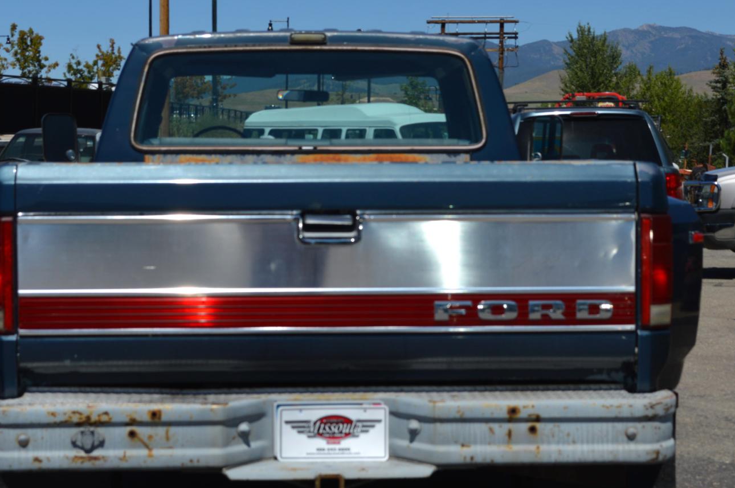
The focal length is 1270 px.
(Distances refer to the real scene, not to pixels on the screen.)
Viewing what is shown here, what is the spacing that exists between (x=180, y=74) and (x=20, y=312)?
187cm

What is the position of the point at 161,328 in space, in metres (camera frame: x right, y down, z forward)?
(-0.63, 0.26, 3.90)

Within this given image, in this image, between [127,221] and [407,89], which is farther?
[407,89]

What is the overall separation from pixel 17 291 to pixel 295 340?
2.83 ft

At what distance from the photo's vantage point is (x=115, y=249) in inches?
153

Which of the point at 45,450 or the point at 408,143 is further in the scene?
the point at 408,143

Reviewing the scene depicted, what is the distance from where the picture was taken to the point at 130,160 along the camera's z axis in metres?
5.13

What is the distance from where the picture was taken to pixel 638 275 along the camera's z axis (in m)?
3.98

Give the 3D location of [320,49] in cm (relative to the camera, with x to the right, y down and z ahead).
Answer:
(-20, -84, 551)

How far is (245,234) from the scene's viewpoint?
12.8 feet

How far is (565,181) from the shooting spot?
3947 millimetres

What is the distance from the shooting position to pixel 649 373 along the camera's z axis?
4.00 metres

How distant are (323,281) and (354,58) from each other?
1.86m

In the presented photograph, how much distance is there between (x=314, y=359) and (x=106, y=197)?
0.81 m

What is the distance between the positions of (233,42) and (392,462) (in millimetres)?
2265

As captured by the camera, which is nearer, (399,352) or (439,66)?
(399,352)

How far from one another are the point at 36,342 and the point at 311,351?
2.78ft

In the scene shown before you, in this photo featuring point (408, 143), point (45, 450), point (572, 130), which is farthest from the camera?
point (572, 130)

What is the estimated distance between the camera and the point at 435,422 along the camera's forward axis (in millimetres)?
3919

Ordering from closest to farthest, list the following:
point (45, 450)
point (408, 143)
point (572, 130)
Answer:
point (45, 450) < point (408, 143) < point (572, 130)

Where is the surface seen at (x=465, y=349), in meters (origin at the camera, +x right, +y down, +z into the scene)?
(0.30, 0.33, 3.96)

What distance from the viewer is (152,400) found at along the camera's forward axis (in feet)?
12.9

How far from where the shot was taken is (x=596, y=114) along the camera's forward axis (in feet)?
42.5
